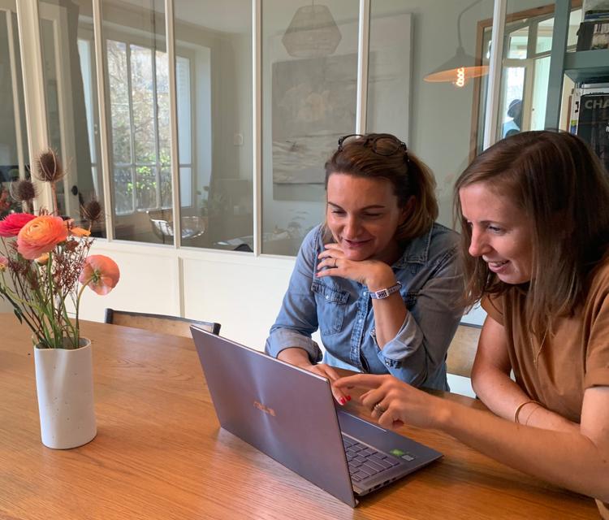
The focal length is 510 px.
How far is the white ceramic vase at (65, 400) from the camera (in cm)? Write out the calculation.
Endpoints: (62, 348), (69, 449)
Real size ≈ 18.4 cm
Apparent size = √((69 − 62)² + (449 − 348)²) = 101 px
Depth = focal length × real size / apparent size = 510 × 18.4 / 101 = 92.9 cm
